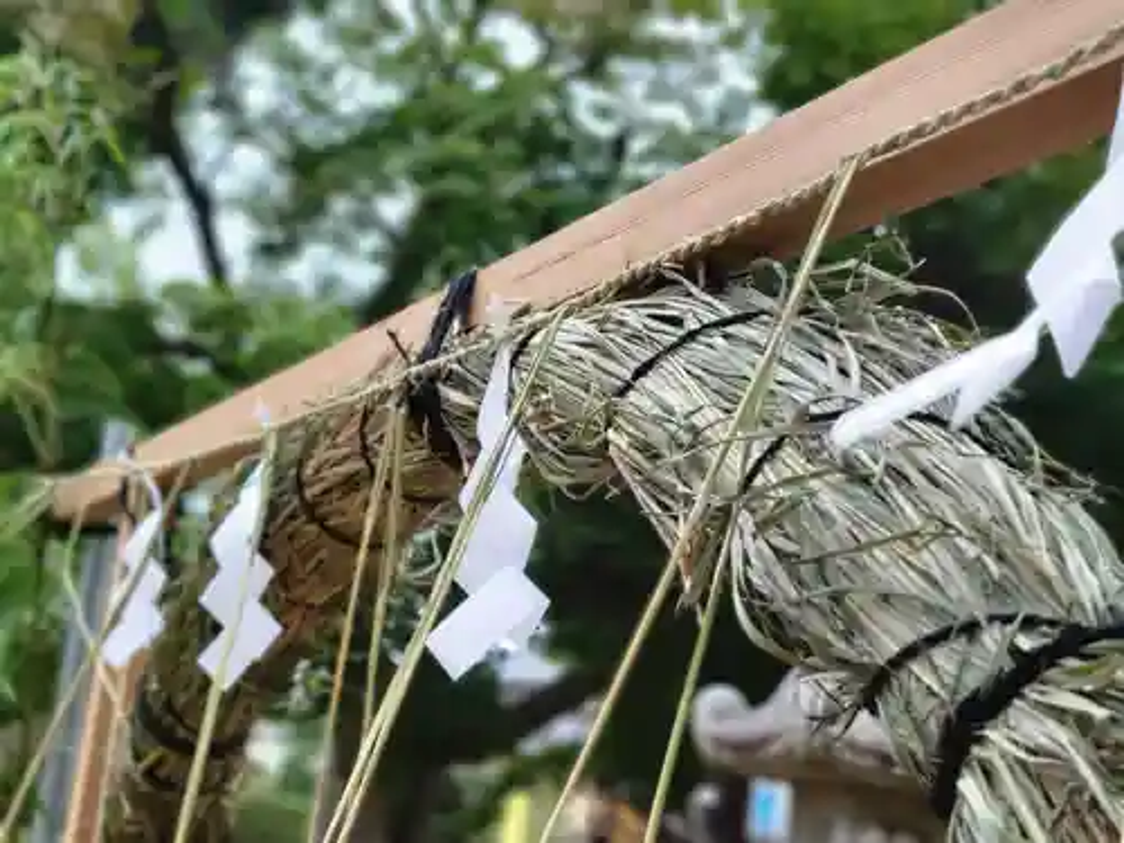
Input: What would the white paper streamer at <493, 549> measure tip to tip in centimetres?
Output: Around 23 cm long.
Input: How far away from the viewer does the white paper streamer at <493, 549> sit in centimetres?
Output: Depth: 157 cm.
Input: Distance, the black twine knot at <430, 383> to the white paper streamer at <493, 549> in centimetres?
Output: They're about 27 cm apart.
